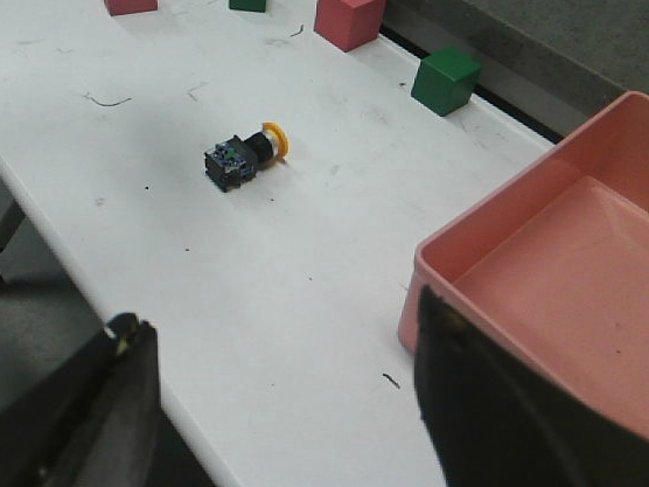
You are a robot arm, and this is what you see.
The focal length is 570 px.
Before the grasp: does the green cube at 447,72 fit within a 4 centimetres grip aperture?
no
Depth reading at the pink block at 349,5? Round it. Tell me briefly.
Close to 67 centimetres.
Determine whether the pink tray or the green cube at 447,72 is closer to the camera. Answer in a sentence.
That's the pink tray.
